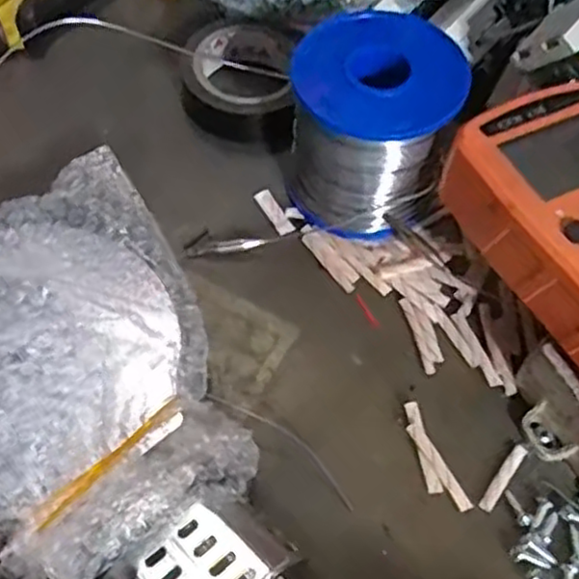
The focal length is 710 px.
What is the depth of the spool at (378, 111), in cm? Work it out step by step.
Edge pixels: (376, 10), (376, 239)
Actual span ~ 9.4 cm
Apparent span = 239 - 10 = 229 px
Distance = focal length * actual span / apparent span = 710 * 9.4 / 229 = 29.1 cm
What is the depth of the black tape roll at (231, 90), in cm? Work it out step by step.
Edge pixels: (242, 21), (242, 142)
Actual span ~ 5.8 cm
Apparent span = 142 - 21 = 121 px
Distance = focal length * actual span / apparent span = 710 * 5.8 / 121 = 34.0 cm
